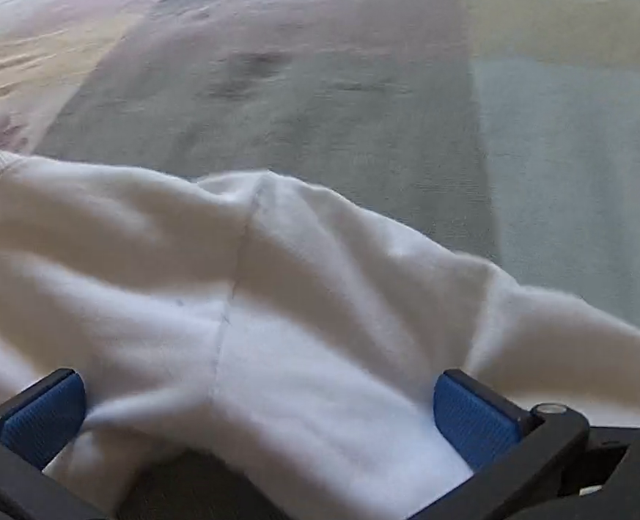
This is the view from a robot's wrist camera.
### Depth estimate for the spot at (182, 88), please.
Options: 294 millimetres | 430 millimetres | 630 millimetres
294 millimetres

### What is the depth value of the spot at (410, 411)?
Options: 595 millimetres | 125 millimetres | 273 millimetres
125 millimetres

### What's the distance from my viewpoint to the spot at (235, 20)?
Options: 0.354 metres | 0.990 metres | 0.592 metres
0.354 metres

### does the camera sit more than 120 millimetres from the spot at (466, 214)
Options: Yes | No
Yes

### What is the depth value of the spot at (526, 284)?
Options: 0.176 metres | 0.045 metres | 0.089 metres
0.176 metres

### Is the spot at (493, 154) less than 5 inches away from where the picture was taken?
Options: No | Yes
No

